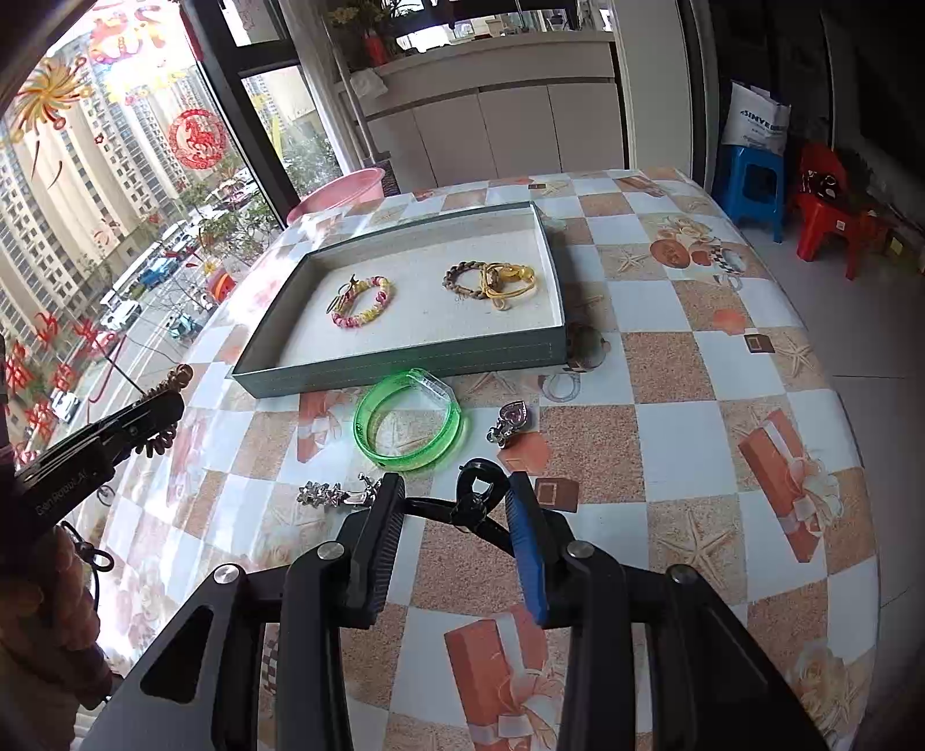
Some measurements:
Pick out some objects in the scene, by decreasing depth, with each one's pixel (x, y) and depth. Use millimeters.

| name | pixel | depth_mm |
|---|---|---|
| pink plastic basin | [363, 185] | 1149 |
| pink beaded bracelet | [348, 292] | 352 |
| gray shallow box | [296, 346] | 339 |
| brown braided bracelet | [455, 271] | 330 |
| yellow bracelet | [493, 275] | 306 |
| silver heart pendant | [515, 413] | 224 |
| silver hair clip | [513, 416] | 223 |
| silver hair clip | [317, 495] | 221 |

